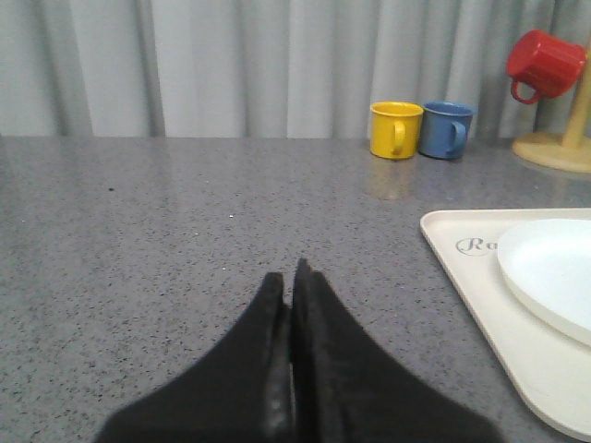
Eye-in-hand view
Q: Now determine: the spot at pixel (x=424, y=137) or the spot at pixel (x=331, y=360), which is farther from the camera?
A: the spot at pixel (x=424, y=137)
Q: How far does the camera sit from the spot at pixel (x=152, y=44)?
A: approximately 69.9 centimeters
Q: Where along the depth axis is the spot at pixel (x=310, y=366), counting from the camera?
A: approximately 8.4 centimeters
